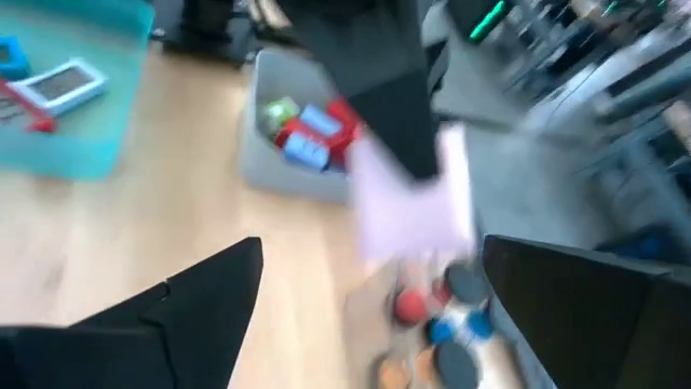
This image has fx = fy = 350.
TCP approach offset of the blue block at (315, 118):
32.2 centimeters.
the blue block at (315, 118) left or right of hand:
Left.
